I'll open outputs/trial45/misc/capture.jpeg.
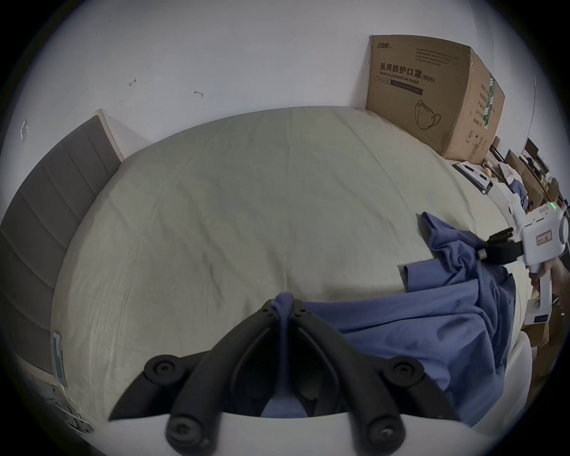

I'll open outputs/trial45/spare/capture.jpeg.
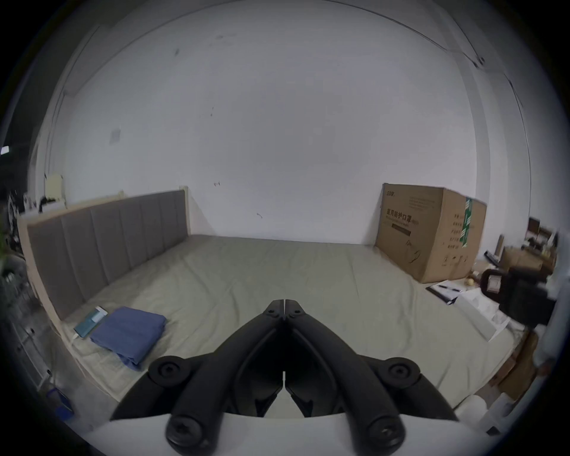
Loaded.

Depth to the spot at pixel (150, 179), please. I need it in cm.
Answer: 113.6
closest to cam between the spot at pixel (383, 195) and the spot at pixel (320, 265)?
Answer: spot at pixel (320, 265)
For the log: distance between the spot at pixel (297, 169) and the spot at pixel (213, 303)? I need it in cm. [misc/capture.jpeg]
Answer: 28.5
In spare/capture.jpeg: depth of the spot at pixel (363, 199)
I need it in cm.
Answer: 115.8
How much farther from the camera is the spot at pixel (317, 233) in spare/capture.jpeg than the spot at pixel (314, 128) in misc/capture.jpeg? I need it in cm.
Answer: 74.1
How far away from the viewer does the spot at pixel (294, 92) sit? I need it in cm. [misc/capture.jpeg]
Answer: 68.0
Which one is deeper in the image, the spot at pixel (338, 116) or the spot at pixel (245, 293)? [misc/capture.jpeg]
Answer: spot at pixel (338, 116)
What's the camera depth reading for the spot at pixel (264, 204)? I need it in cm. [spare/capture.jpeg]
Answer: 118.9
